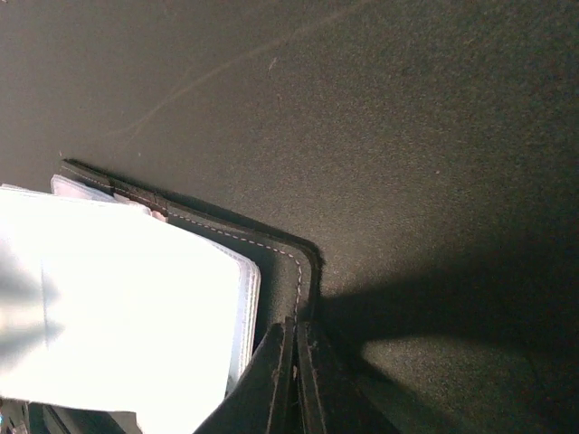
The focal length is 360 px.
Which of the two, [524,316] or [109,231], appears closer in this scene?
[524,316]

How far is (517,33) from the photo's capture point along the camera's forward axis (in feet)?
0.195

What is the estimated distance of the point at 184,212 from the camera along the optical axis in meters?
0.120

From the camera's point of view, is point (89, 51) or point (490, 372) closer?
point (490, 372)

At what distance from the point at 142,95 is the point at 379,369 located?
12.0 centimetres

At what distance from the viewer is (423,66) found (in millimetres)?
69

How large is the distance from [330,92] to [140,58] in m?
0.082

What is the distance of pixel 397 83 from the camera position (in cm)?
7.3

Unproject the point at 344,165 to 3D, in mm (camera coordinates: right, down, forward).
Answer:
(14, -12, 83)

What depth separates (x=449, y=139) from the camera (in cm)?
6.8

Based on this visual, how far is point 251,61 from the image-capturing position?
0.314ft

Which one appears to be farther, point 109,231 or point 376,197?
point 109,231

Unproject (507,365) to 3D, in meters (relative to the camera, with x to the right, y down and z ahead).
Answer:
(0.043, 0.029, 0.068)

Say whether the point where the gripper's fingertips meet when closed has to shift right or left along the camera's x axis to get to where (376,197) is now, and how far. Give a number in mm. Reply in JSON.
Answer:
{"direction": "right", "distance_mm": 18}

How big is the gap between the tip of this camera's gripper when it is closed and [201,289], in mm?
36

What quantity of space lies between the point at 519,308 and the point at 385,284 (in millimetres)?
26

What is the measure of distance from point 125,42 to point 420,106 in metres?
0.115

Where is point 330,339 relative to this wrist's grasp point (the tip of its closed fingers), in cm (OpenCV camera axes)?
(0.9, -0.1, -0.2)

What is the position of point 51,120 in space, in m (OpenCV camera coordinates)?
(-0.123, -0.051, 0.184)

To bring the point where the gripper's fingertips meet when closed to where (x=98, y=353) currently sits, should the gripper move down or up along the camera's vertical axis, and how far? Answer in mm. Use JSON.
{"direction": "down", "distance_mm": 26}

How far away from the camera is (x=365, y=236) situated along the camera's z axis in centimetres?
8.3

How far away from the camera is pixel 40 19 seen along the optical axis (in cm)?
17.4

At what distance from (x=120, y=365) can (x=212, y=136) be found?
0.106m

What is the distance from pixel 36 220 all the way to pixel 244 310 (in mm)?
102

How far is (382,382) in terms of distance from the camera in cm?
8.5

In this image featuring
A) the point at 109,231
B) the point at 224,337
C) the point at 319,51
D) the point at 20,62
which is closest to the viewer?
the point at 319,51

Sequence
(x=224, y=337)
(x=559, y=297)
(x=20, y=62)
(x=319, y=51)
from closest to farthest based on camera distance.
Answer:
1. (x=559, y=297)
2. (x=319, y=51)
3. (x=224, y=337)
4. (x=20, y=62)
